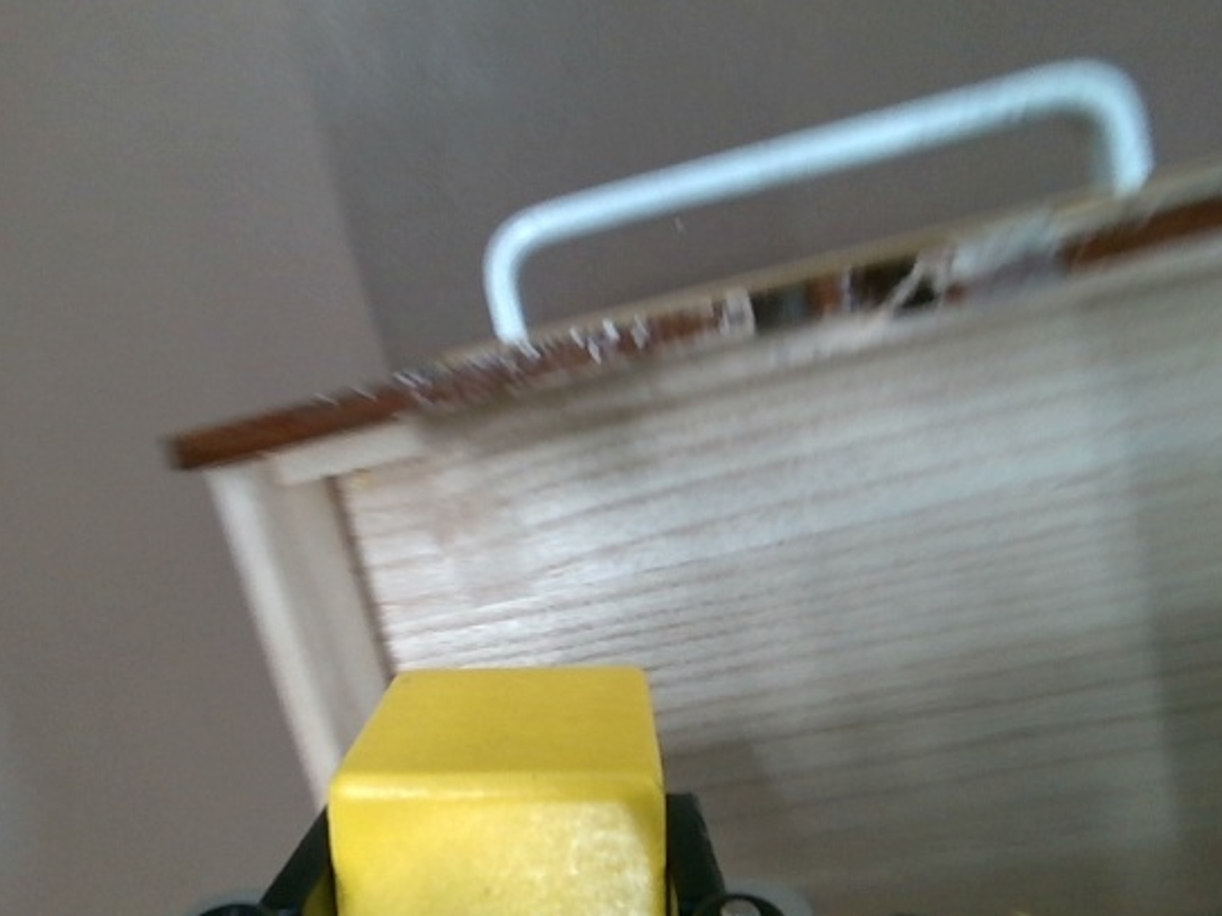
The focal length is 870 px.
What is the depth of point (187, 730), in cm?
41.9
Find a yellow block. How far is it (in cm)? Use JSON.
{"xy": [496, 806], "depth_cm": 12.6}
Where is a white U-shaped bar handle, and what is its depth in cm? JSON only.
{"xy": [1094, 93], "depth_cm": 20.6}
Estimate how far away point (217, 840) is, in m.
0.433
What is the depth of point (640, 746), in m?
0.139
